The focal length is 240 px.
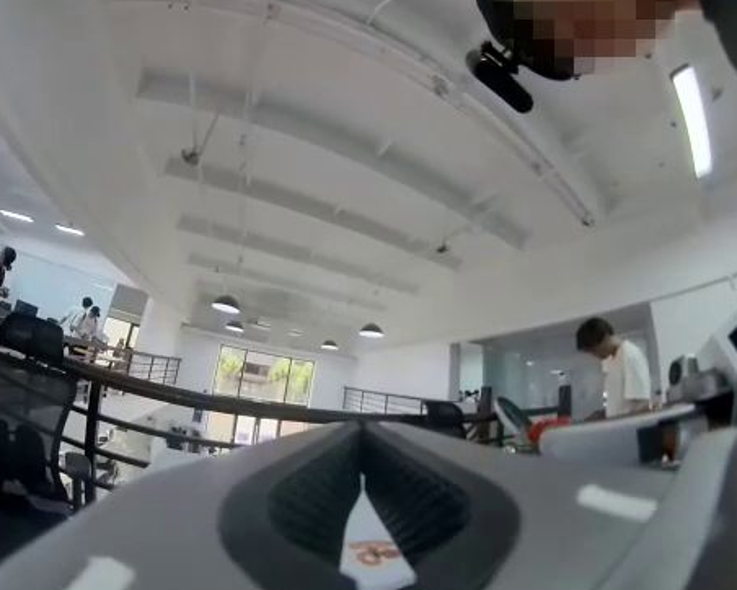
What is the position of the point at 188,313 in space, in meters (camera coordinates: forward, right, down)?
(5.960, -5.109, 0.518)

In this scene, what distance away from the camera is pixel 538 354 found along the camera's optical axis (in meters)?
4.552

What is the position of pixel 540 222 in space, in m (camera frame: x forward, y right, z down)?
(3.315, 2.656, -1.123)

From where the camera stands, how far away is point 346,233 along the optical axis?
438.0 cm

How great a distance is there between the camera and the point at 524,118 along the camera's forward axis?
1.748m

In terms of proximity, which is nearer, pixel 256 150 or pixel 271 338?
pixel 256 150

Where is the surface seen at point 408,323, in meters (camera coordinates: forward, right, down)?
(6.186, 1.021, 0.726)

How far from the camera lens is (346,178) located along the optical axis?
10.471 ft

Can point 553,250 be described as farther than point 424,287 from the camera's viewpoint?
No

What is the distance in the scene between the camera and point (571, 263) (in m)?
3.326

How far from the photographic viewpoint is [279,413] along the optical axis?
3.673 feet

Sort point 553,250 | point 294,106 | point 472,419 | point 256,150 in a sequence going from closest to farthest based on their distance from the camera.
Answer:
point 472,419
point 294,106
point 256,150
point 553,250

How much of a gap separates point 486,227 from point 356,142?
2200mm

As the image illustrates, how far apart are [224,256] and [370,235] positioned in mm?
3555

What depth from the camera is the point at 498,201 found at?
122.09 inches

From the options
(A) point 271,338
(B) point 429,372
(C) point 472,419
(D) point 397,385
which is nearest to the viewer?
(C) point 472,419

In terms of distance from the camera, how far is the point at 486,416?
5.736ft

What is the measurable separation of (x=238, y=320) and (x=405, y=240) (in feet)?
16.867

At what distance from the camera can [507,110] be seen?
1.688 metres

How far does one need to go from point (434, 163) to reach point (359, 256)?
273.6 cm

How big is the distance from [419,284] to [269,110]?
4.899 metres

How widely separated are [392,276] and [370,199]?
2546 mm
